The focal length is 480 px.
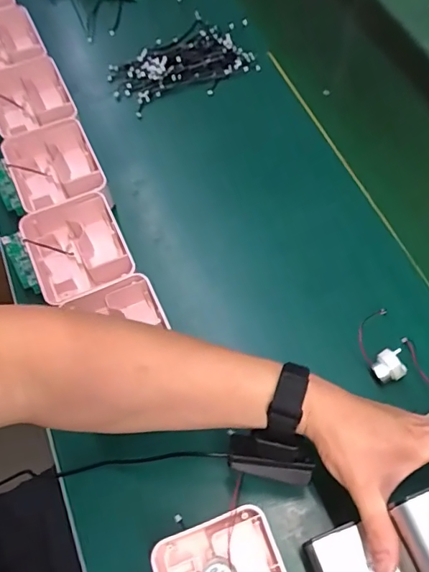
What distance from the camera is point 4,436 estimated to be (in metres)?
0.702

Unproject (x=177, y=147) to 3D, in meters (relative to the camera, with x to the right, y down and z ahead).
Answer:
(-0.047, -0.180, 0.665)

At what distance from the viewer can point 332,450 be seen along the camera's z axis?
12.88 inches

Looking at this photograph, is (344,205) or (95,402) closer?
(95,402)

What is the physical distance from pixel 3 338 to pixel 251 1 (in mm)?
872

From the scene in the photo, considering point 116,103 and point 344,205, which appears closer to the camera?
point 344,205

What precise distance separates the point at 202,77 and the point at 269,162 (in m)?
0.194

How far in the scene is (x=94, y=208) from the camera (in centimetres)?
58.6

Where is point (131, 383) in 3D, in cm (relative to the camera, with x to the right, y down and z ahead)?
(-5.9, 7.1, 34.4)

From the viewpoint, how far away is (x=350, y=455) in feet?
1.036

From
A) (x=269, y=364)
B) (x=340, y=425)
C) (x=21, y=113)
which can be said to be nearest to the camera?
(x=340, y=425)

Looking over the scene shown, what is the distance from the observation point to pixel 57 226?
1.897 feet

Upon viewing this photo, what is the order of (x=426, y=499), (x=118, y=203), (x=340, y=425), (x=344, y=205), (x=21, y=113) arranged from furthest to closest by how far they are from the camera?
1. (x=21, y=113)
2. (x=118, y=203)
3. (x=344, y=205)
4. (x=340, y=425)
5. (x=426, y=499)

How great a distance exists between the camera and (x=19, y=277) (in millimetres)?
553

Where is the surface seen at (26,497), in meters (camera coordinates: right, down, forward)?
(-0.217, 0.246, 0.548)

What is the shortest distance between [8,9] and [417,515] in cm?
83.3

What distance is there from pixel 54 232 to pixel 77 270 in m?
0.049

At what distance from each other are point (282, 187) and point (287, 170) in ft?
0.087

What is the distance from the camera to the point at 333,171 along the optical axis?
1.970ft

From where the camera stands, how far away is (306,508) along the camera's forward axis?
1.369 feet

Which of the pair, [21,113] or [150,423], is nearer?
[150,423]

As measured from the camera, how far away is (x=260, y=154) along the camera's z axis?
636mm

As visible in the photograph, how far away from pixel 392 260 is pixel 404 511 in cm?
34.3
